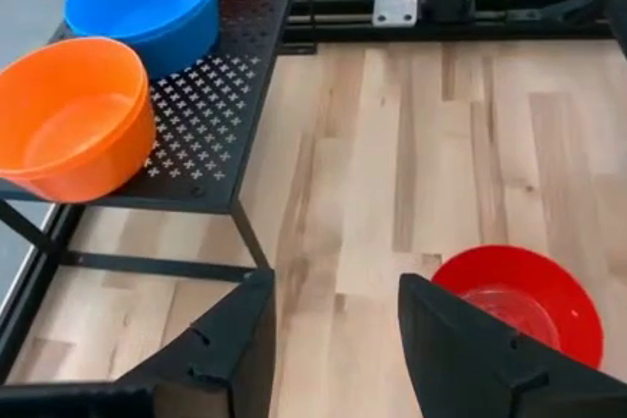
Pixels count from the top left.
Q1. In its own camera frame, must the tool tip rise or drop to point straight at the blue mini bowl at pixel (143, 2)?
A1. Up.

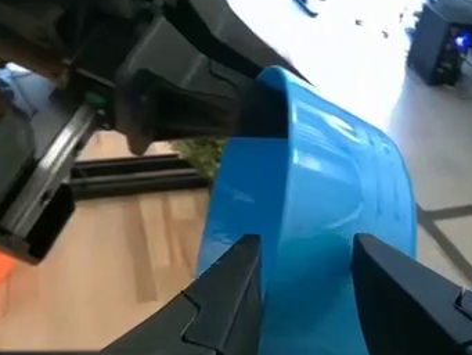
Q2. In its own camera frame, must the tool tip rise or drop to point straight at the blue bowl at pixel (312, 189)?
A2. Up.

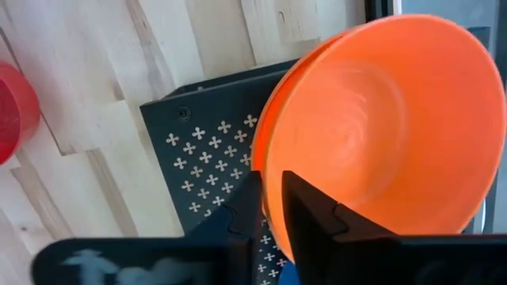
Q3. In its own camera frame, must the tool tip rise or drop to point straight at the small round orange plastic bowl at pixel (384, 123)?
A3. Up.

